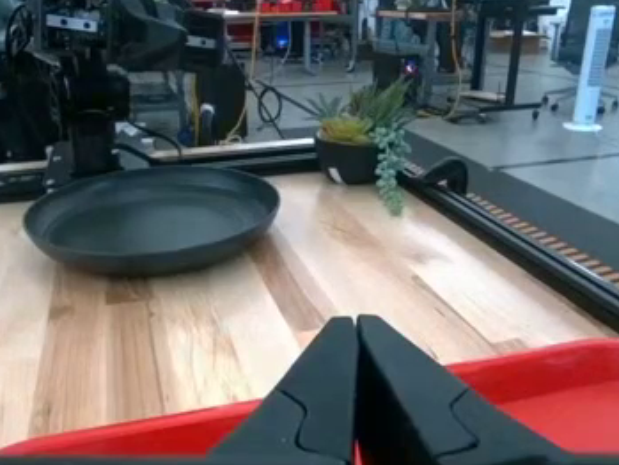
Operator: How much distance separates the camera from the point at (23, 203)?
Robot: about 68.8cm
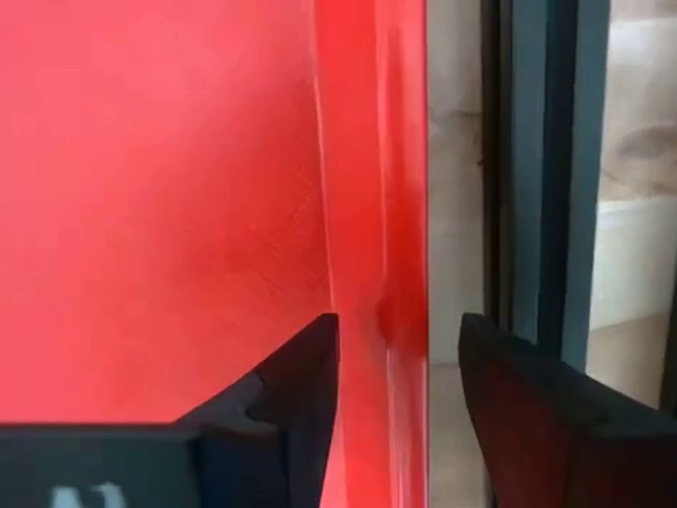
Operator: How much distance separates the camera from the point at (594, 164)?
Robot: about 10.3cm
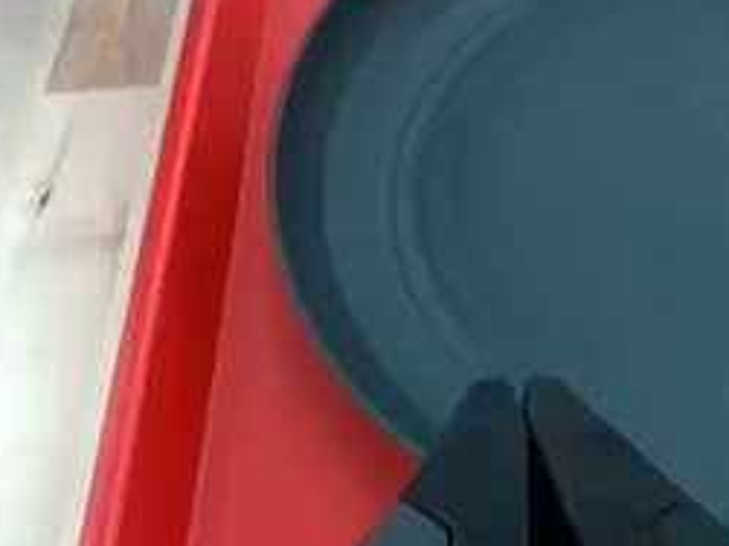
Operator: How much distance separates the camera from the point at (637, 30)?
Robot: about 31.1cm
